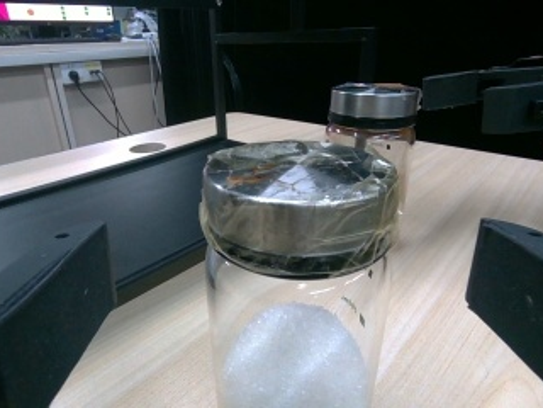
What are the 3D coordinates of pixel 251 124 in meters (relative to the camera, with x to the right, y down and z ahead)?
(-0.032, -0.129, 0.604)

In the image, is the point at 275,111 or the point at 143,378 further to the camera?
the point at 275,111

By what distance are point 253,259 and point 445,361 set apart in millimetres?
142

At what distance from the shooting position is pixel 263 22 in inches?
51.87

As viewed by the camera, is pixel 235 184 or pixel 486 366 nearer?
pixel 235 184

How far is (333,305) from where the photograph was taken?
10.4 cm

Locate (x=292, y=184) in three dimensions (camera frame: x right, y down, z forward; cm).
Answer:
(0.6, -0.5, 10.2)

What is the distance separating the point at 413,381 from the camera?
175 millimetres

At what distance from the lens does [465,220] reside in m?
0.325

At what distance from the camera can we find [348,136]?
233 millimetres

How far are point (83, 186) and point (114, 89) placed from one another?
144.3 cm

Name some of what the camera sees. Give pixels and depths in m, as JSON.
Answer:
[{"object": "orange jar", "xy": [374, 114], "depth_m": 0.220}]

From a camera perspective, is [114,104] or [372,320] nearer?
[372,320]

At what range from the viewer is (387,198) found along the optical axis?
0.323ft

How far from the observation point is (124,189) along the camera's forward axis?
14.02 inches

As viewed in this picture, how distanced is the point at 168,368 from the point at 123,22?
2.117 meters

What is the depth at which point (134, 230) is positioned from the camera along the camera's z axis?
284mm

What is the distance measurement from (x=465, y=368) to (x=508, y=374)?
1.9 cm
